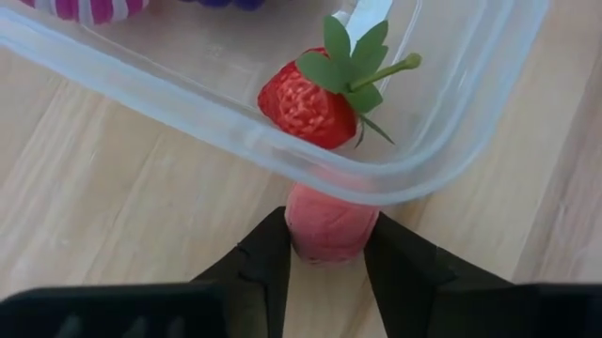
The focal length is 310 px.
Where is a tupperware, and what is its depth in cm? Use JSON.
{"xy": [182, 61], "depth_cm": 11.9}
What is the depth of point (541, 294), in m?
0.035
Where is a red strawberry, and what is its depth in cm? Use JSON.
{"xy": [310, 112], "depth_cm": 8.5}
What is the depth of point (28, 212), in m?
0.115
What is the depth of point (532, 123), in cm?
11.2
